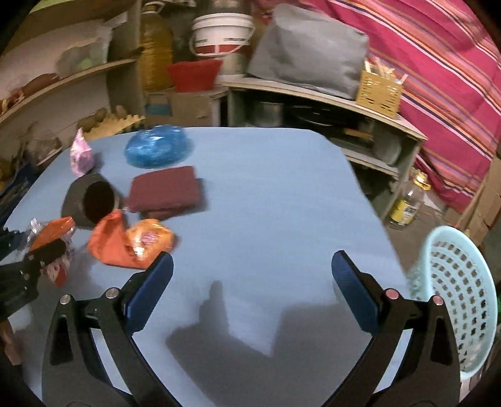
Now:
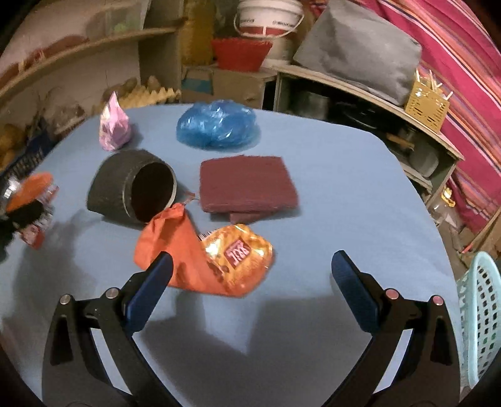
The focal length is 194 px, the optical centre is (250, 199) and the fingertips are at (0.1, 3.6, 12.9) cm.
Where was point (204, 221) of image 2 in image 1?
[134, 219]
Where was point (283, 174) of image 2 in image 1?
[190, 179]
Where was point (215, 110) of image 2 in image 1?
[151, 135]
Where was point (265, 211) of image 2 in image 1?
[172, 208]
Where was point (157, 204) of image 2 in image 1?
[106, 211]
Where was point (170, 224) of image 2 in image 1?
[110, 223]
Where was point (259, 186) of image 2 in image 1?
[169, 190]
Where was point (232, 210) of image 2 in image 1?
[149, 210]
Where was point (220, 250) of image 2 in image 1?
[137, 238]
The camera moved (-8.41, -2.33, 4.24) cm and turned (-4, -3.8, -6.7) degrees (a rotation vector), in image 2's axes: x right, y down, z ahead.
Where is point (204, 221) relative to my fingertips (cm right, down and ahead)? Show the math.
Match in image 1: (134, 219)
Lens distortion: too large to triangulate
Depth by eye ≈ 16.6 cm
Right of the camera ≈ -4.1 cm
Down from the camera ≈ 1.9 cm
Offset = (right, down, depth) - fingertips = (-4.1, 1.9, 16.6) - (0.1, 3.6, 12.9) = (-4.2, -1.7, 3.7) cm
Between the fingers? no
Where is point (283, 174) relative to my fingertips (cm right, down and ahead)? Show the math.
Match in image 1: (190, 179)
Lens distortion: small
Without the rotation = (190, 179) rotated by (4, 3.8, 6.7) degrees = (207, 160)
Disparity in x = 207 - 283 = -76 px
Pixels from centre = 207 - 250 = -43 px
Depth = (focal length · move right - pixels from centre · move ahead) / disparity = (194 · (-8.41) - (-43) · 4.24) / (-76) = (-1631.54 - (-182.32)) / (-76) = -1449.22 / (-76) = 19.1 cm
Right of the camera = (x - centre x) · depth / focal length = (283 - 250) · 19.1 / 194 = 3.2 cm
Down from the camera = (y - centre y) · depth / focal length = (174 - 199) · 19.1 / 194 = -2.5 cm
Offset = (right, down, depth) - fingertips = (3.2, -2.5, 19.1) - (0.1, 3.6, 12.9) = (3.1, -6.1, 6.2) cm
Between the fingers? no
